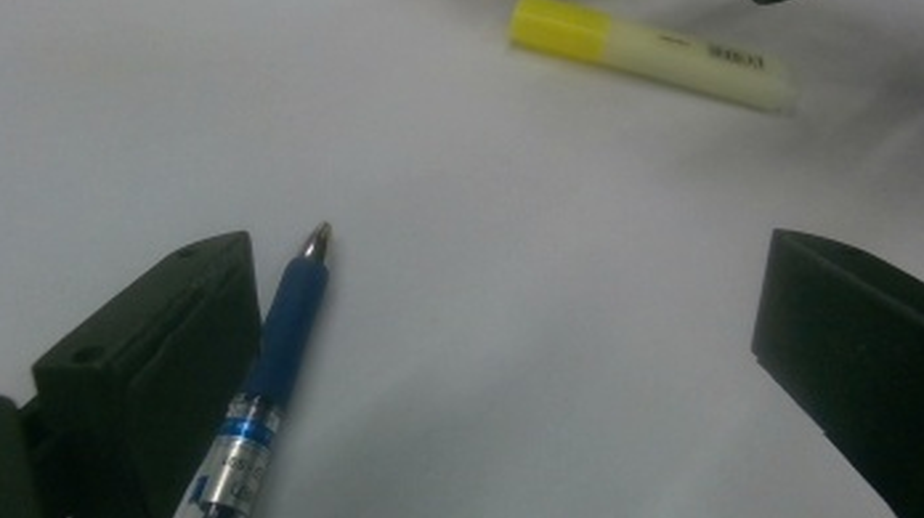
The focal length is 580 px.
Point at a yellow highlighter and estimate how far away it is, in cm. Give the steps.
Position in the image: (561, 27)
Edges: (512, 15), (795, 91)
Apparent span = √((795 - 512)² + (91 - 15)²) = 293 px
Real span ≈ 11.8 cm
Depth = focal length · real span / apparent span = 580 · 11.8 / 293 = 23.4 cm
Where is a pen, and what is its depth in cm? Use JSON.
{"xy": [229, 479], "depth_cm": 11.4}
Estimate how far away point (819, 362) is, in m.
0.077
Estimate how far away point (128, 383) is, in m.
0.061
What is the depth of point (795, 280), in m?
0.081
